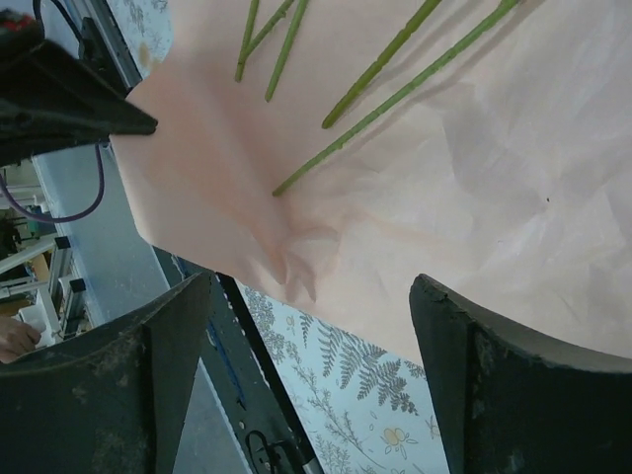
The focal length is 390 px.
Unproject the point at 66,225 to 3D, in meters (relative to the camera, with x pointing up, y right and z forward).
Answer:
(0.028, -0.538, 0.833)

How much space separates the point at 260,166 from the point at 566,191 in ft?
0.74

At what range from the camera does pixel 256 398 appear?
0.41m

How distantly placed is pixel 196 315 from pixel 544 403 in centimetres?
10.4

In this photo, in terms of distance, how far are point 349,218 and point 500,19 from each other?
0.14 m

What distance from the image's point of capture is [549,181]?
0.18 m

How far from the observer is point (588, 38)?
16.3 centimetres

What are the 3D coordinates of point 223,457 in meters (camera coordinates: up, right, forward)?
(-0.281, -0.117, 0.493)

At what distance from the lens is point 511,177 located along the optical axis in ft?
0.64

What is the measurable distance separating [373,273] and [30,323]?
1.04 m

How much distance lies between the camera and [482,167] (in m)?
0.20

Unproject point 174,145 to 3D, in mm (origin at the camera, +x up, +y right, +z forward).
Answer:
(69, -104, 285)

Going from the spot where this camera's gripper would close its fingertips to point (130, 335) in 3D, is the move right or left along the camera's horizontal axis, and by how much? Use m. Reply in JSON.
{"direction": "left", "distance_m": 0.040}

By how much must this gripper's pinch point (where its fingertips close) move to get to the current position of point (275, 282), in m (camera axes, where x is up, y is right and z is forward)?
(-0.018, -0.029, 0.161)

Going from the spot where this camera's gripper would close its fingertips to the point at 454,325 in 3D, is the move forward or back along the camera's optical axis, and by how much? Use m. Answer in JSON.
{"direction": "back", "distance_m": 0.045}

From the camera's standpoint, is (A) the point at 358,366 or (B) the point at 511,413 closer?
(B) the point at 511,413

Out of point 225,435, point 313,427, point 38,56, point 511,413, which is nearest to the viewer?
point 511,413

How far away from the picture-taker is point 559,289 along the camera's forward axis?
19.0 cm

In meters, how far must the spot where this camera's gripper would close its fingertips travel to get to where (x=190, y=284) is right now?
0.04

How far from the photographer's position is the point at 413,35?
8.50 inches

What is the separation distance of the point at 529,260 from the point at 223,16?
0.31 meters

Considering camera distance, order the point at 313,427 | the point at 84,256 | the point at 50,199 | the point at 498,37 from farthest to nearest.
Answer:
the point at 50,199 → the point at 84,256 → the point at 313,427 → the point at 498,37

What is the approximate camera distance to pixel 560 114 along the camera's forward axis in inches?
6.91

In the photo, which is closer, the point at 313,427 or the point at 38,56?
the point at 38,56

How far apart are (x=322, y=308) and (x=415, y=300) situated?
0.18m

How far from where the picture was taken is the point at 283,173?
31.7 cm
